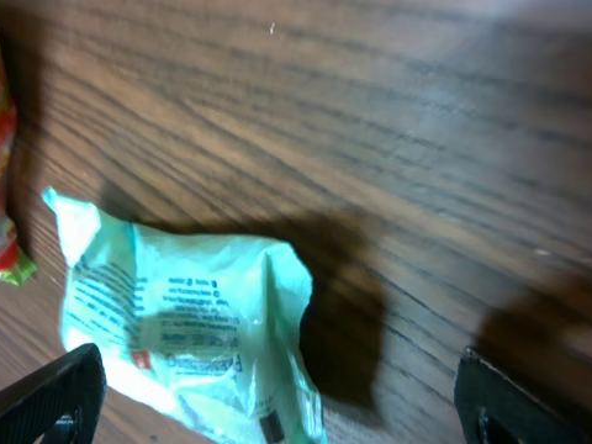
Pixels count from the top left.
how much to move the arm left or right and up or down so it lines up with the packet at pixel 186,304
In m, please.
Jog 0.026 metres left and 0.002 metres up.

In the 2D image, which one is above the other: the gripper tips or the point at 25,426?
In the 2D image, the gripper tips are above the point at 25,426.

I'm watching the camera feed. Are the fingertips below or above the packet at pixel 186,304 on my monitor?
In the image, the fingertips are below the packet at pixel 186,304.

